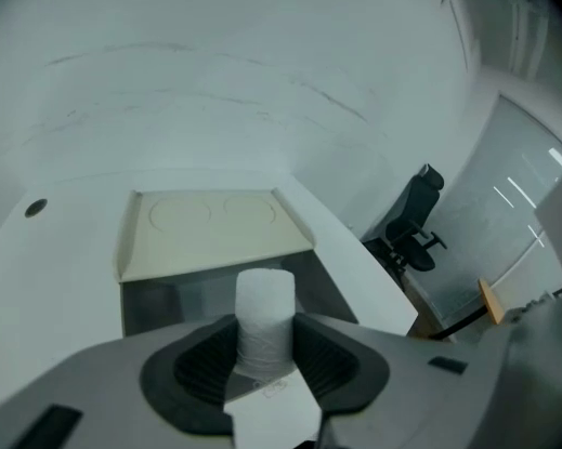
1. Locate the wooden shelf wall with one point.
Not visible
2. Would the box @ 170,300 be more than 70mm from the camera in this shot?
Yes
